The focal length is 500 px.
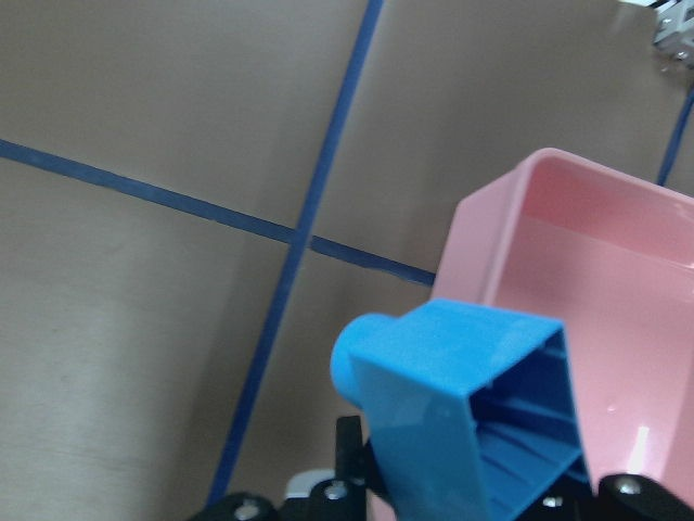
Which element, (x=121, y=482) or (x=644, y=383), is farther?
(x=644, y=383)

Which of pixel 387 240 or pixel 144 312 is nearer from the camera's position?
pixel 144 312

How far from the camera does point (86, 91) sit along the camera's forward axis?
1.004 feet

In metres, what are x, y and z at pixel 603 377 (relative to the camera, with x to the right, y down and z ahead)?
(0.185, 0.083, 0.366)

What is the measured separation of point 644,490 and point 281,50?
0.307 meters

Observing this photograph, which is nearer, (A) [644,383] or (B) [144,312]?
(B) [144,312]

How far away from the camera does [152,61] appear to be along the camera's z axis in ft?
1.026

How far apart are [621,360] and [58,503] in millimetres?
390

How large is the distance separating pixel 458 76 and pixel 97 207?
25.2 centimetres

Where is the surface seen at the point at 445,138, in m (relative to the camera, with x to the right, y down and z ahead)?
(0.066, -0.085, 0.346)

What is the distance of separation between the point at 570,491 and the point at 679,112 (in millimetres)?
366

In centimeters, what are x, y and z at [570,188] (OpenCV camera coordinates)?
(12.6, -4.2, 28.7)

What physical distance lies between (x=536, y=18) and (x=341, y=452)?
13.56 inches

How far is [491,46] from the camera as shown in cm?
35.2

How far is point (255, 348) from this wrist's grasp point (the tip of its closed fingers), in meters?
0.181

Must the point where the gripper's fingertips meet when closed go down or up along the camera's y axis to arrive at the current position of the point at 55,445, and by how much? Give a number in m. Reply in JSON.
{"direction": "down", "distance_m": 0.054}

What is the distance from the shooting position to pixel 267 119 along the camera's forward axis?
32.5 cm

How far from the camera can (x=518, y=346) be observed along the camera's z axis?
4.26 inches

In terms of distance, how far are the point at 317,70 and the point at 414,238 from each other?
129 mm

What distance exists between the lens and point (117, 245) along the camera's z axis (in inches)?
12.23

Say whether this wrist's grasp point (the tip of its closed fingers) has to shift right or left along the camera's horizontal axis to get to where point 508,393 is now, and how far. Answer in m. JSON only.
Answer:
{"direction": "right", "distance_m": 0.029}

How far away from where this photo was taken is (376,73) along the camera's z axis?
338 mm

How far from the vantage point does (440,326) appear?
0.125 metres

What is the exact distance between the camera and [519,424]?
130 millimetres

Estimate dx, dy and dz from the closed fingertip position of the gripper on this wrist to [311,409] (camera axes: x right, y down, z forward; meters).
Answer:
(-0.038, 0.040, 0.172)
